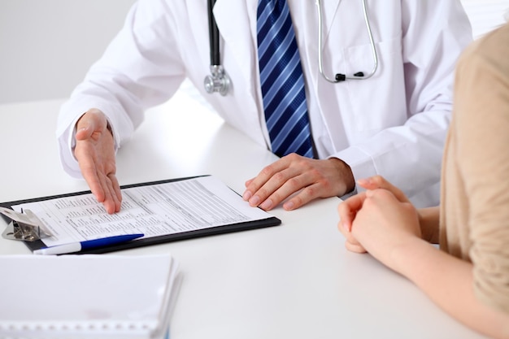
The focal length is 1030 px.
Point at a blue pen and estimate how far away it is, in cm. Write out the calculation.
Location: (86, 245)
Edges: (33, 253), (143, 235)
Apparent span = sqrt((143 - 33)^2 + (253 - 235)^2) = 111 px
Real span ≈ 12.7 cm
Distance from the camera = focal length * real span / apparent span = 1030 * 12.7 / 111 = 117.8 cm
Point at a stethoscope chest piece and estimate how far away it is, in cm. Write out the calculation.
Location: (217, 80)
Edges: (216, 65), (219, 93)
Apparent span = sqrt((219 - 216)^2 + (93 - 65)^2) = 28 px
Real span ≈ 4.7 cm
Distance from the camera = focal length * real span / apparent span = 1030 * 4.7 / 28 = 172.9 cm
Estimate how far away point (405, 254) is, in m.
1.078
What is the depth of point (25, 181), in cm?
146.5
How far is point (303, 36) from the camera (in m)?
1.587
